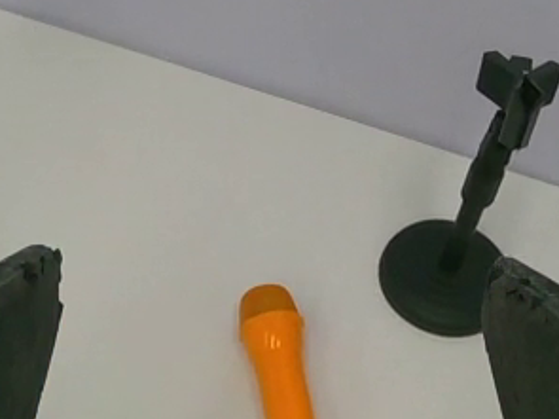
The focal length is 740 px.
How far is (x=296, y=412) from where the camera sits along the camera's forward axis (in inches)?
19.95

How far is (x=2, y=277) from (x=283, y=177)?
56.1cm

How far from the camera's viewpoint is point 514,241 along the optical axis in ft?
2.133

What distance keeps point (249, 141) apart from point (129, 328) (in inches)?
8.77

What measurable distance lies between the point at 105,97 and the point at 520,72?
43.5 centimetres

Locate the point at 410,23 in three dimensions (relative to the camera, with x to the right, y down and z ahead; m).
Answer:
(0.112, -0.160, 0.632)

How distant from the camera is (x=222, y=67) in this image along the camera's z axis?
75.4cm

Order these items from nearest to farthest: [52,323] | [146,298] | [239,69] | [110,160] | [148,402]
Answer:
[52,323] → [148,402] → [146,298] → [110,160] → [239,69]

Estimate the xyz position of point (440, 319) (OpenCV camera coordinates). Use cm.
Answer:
(12.6, 8.6, 58.4)

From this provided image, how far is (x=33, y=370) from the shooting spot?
0.136m

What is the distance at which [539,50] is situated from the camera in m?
0.603

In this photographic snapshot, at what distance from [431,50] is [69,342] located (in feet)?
1.263

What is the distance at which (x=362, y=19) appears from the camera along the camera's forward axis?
64.7 cm

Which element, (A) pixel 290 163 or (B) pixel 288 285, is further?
(A) pixel 290 163

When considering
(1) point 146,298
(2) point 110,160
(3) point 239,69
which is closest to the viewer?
(1) point 146,298

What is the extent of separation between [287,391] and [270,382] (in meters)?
0.014

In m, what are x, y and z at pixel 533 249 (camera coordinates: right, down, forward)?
(0.221, 0.034, 0.647)

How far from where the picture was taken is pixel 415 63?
25.94 inches

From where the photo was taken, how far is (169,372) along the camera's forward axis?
556 millimetres

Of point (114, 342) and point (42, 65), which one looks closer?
point (114, 342)

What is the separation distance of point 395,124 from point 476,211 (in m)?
0.202

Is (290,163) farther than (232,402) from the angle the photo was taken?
Yes

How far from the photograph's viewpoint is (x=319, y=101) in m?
0.736
